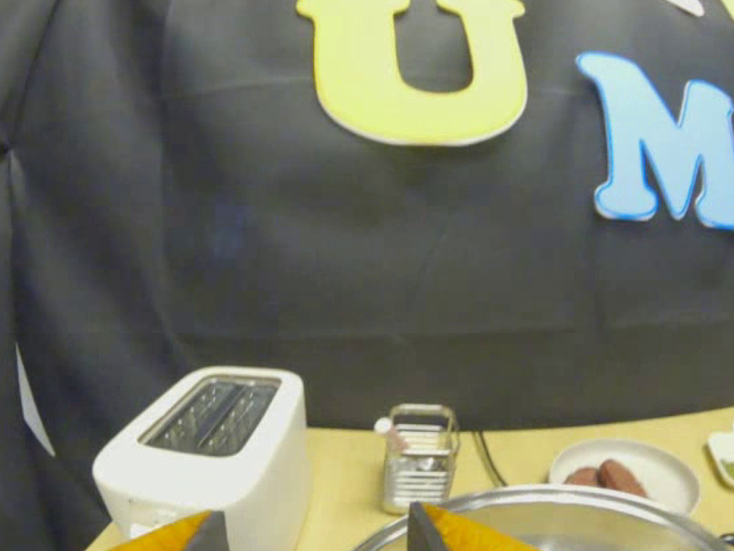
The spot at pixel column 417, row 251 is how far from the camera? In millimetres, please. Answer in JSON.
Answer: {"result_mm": 589}
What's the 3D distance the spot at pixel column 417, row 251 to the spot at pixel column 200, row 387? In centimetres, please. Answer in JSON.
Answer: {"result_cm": 35.6}
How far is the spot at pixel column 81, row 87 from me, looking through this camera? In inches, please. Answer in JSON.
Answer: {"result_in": 20.4}
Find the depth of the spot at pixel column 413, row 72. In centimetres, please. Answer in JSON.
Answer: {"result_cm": 55.2}
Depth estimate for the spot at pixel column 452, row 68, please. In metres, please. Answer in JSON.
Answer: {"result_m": 0.551}
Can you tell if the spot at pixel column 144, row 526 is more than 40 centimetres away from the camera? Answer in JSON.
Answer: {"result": false}
